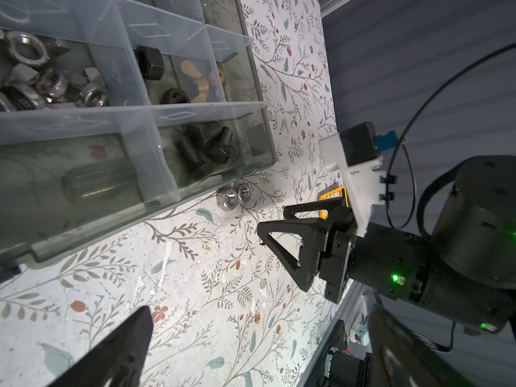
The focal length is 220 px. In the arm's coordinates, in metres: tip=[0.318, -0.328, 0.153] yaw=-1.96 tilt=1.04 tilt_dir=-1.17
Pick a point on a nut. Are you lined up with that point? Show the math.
Nut: pixel (148, 57)
Where the gripper would land if it went straight down: (129, 282)
Offset right in the picture ≈ -0.015 m, after correcting for the viewing angle (in raw pixels, the point is right of the landing spot)
Offset up in the picture ≈ 0.171 m
Picture right, in the arm's axes = (cos(yaw), sin(yaw)) = (cos(-1.96), sin(-1.96)) = (-0.379, -0.925)
Picture up, in the arm's axes = (-sin(yaw), cos(yaw)) = (0.925, -0.379)
Move = offset right * picture right + offset up * picture up = -0.015 * (-0.379, -0.925) + 0.171 * (0.925, -0.379) = (0.164, -0.051) m
New position = tip + move = (0.318, -0.328) + (0.164, -0.051) = (0.482, -0.379) m
Length of the move = sqrt(0.164^2 + (-0.051)^2) = 0.172 m
Lined up (within 0.02 m)? 0.172 >= 0.02, so no
